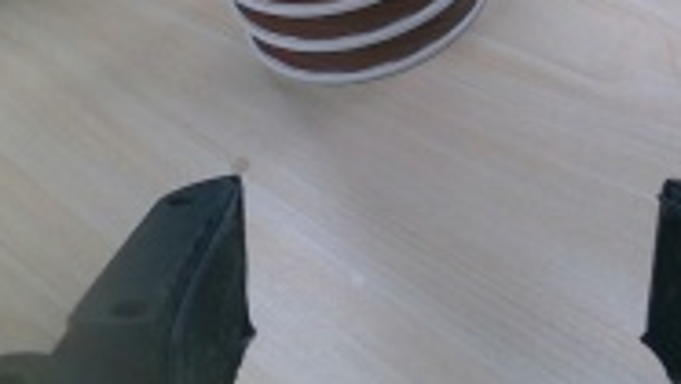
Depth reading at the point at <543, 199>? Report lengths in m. It's about 0.207 m away.
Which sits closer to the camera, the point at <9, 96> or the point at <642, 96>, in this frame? The point at <642, 96>, by the look of it.
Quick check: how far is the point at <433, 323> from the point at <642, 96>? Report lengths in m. roughly 0.088 m
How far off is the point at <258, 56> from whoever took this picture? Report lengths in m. It's roughly 0.272 m from the lens.
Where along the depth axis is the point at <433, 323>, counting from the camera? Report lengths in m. 0.194 m from the camera.
